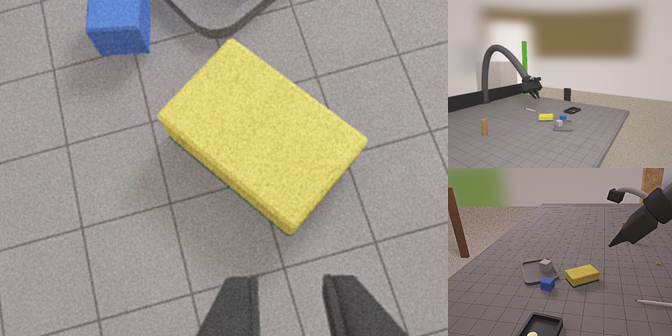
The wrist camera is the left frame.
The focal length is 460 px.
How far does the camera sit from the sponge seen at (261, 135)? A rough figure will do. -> Approximately 22 cm
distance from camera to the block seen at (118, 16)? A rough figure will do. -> Approximately 25 cm
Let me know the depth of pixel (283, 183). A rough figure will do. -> Approximately 21 cm
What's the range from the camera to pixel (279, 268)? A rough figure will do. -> Approximately 23 cm
